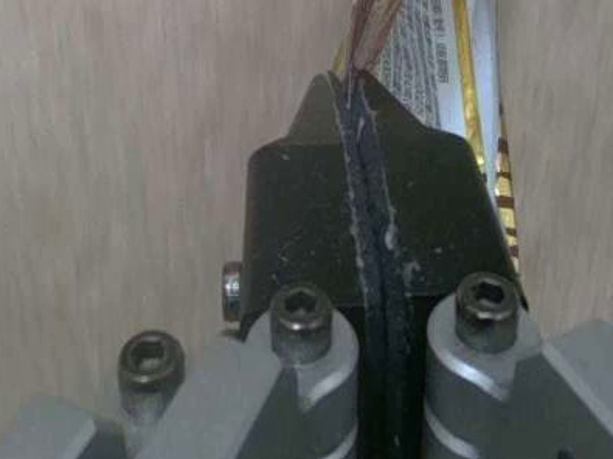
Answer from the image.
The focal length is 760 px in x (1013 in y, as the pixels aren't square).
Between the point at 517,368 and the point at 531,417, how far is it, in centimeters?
0.4 cm
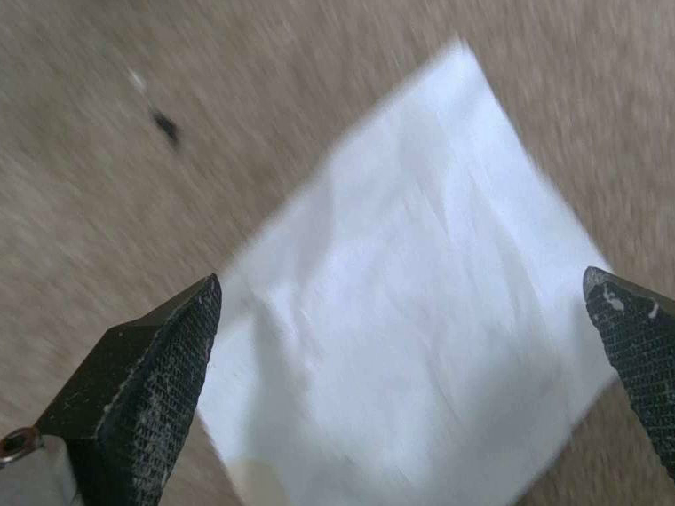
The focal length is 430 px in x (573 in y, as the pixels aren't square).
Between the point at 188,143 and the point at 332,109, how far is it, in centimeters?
5.5 cm
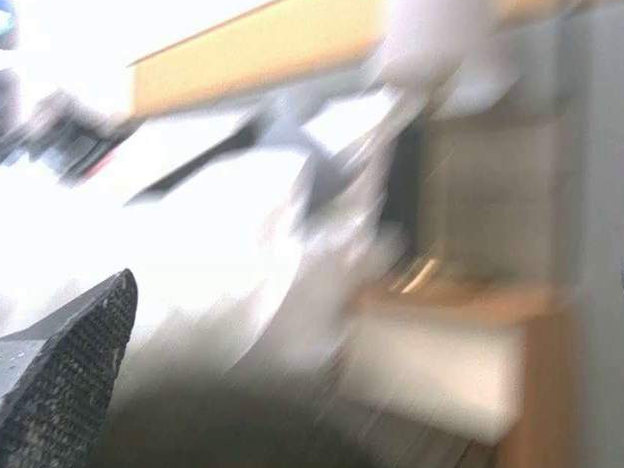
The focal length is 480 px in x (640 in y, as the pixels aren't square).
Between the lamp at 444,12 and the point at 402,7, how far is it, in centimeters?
7.7 cm
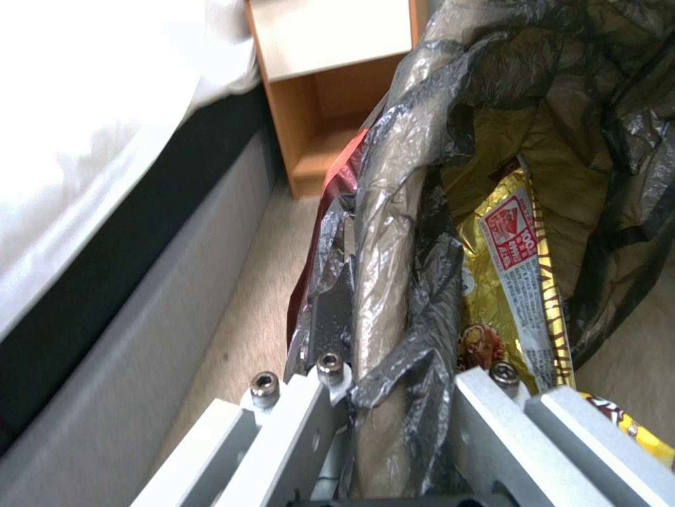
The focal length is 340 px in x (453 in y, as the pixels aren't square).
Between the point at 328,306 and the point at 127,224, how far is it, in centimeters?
46.3 cm
